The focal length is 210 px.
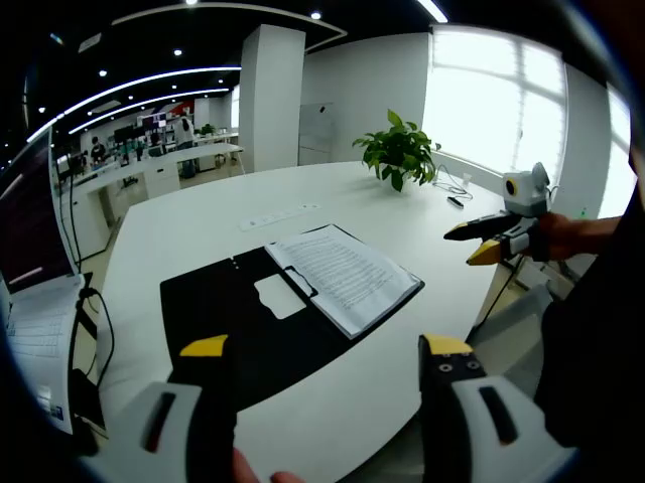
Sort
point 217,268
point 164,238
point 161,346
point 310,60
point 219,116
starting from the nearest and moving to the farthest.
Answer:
point 161,346 < point 217,268 < point 164,238 < point 310,60 < point 219,116

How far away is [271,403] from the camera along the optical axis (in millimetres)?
210

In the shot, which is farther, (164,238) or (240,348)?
(164,238)

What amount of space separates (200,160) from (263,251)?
4836mm

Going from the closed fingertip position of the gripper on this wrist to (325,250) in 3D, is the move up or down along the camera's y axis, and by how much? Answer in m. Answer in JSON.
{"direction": "up", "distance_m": 0.039}

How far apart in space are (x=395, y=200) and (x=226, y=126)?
7.540 meters

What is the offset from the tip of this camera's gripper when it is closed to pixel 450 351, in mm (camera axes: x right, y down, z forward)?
(56, -6, -38)

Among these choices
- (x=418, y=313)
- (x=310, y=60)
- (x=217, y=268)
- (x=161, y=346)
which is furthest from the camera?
(x=310, y=60)

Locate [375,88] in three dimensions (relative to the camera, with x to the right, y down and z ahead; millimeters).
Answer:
(688, -2105, 2292)

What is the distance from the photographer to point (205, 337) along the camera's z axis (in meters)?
0.279

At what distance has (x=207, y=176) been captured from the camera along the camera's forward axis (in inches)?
150.40

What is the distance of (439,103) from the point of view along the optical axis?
6.012ft

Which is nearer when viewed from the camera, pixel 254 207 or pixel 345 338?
pixel 345 338

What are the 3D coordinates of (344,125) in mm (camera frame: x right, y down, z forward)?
(291, -1780, 2894)

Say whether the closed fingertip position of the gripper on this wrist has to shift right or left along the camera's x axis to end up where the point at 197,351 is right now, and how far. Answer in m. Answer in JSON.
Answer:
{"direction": "left", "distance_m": 0.066}

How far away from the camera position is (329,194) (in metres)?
0.851

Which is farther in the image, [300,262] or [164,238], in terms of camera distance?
[164,238]

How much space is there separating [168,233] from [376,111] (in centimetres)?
283.8

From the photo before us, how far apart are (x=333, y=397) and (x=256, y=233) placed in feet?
1.471

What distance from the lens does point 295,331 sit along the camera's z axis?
316 millimetres

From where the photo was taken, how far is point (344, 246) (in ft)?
1.706

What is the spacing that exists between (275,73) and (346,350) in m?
3.132

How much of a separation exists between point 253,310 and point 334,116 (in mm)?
3379

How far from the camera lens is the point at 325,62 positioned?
265.1 centimetres

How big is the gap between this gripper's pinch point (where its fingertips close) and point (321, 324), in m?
0.230

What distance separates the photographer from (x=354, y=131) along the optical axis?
9.236 feet

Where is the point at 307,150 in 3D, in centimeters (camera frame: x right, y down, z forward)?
(-31.3, -166.3, 361.4)
